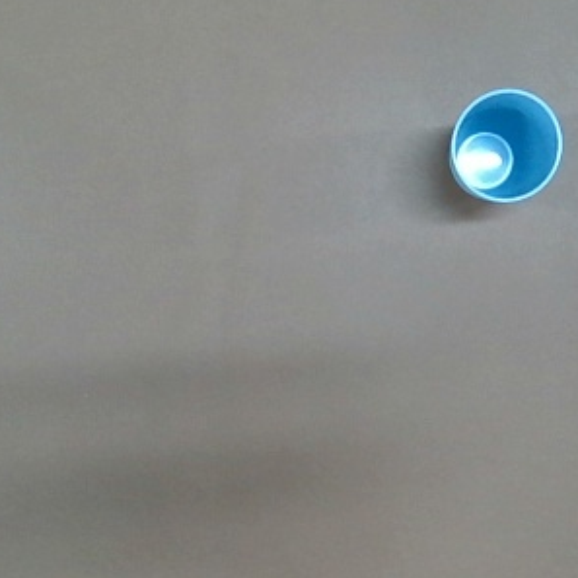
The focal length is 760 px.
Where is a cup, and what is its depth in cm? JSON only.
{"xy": [508, 137], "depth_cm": 61.5}
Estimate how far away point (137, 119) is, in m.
0.65
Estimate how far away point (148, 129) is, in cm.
64.7
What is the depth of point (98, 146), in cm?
65.0
